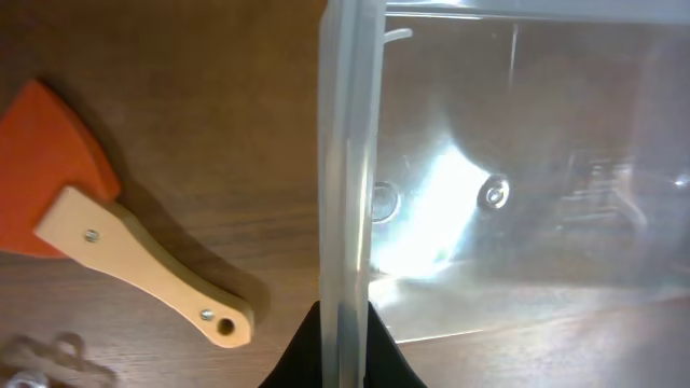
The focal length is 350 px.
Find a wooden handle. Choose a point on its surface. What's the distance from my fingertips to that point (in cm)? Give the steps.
Where the fingertips would meet: at (342, 318), depth ≈ 9.5 cm
Wooden handle: at (94, 231), depth ≈ 18.9 cm
Ahead = object depth - fingertip depth = 18.9 - 9.5 = 9.4 cm
Right of the fingertips ≈ -13.6 cm
Down from the fingertips ≈ -1.4 cm
Distance = √(ahead² + right² + down²) = √(9.4² + (-13.6)² + (-1.4)²) = 16.6 cm
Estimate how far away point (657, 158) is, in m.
0.211
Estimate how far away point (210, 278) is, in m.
0.212
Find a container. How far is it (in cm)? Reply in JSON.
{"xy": [504, 125], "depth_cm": 20.3}
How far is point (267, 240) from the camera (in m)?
0.211
